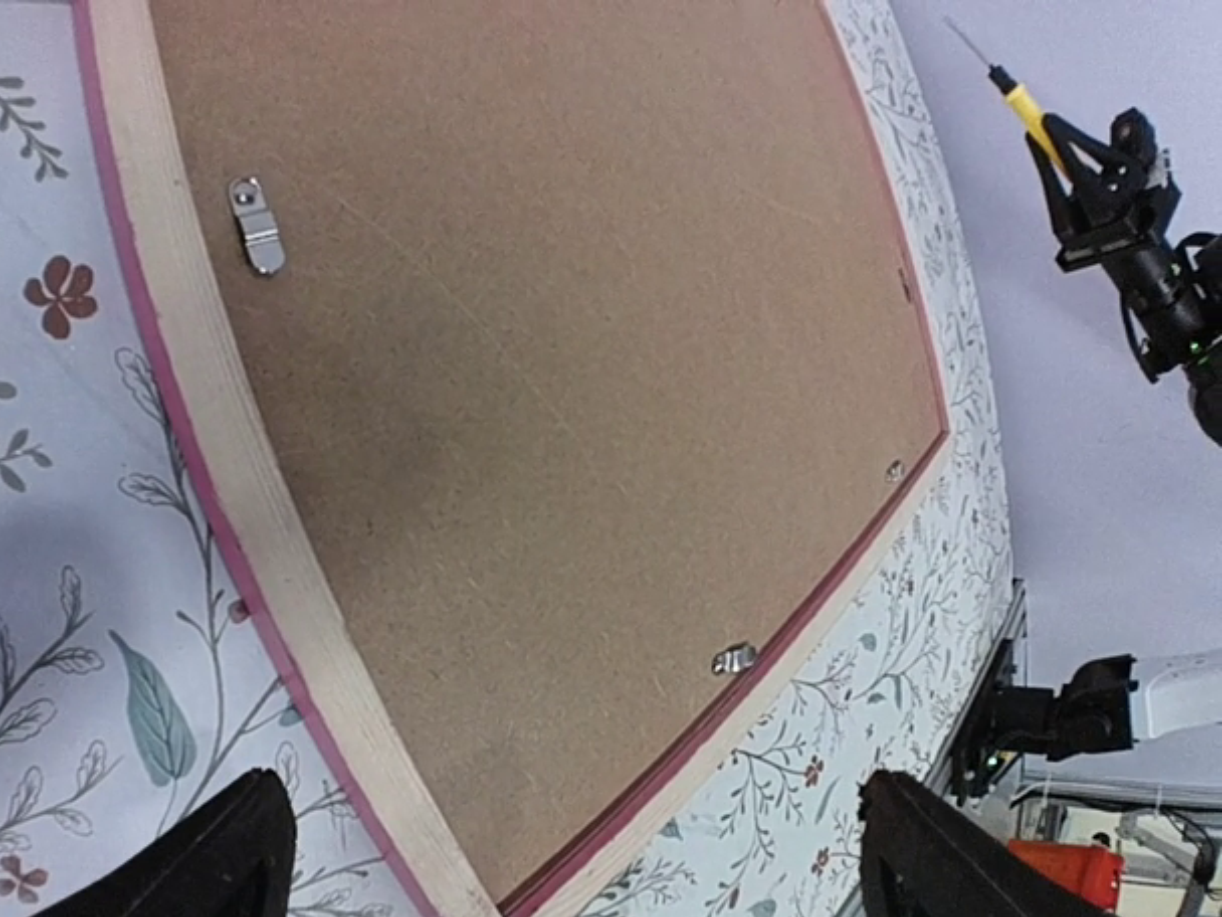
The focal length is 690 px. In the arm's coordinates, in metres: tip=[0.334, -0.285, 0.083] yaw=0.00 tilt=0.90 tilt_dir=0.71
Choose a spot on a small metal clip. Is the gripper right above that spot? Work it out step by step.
Small metal clip: pixel (254, 220)
Spot straight below the gripper: (383, 731)
Error right in the picture ≈ -0.032 m
Error up in the picture ≈ 0.109 m
Picture right, in the arm's axes = (cos(yaw), sin(yaw)) = (cos(0.00), sin(0.00)) = (1.000, 0.000)
Picture up, in the arm's axes = (-sin(yaw), cos(yaw)) = (0.000, 1.000)
Move = error right × picture right + error up × picture up = -0.032 × (1.000, 0.000) + 0.109 × (0.000, 1.000) = (-0.032, 0.109) m
Target = tip + move = (0.334, -0.285) + (-0.032, 0.109) = (0.302, -0.176) m
Distance to move = √((-0.032)² + 0.109²) = 0.114 m
Lined up (within 0.02 m)? 0.114 ≥ 0.02, so no
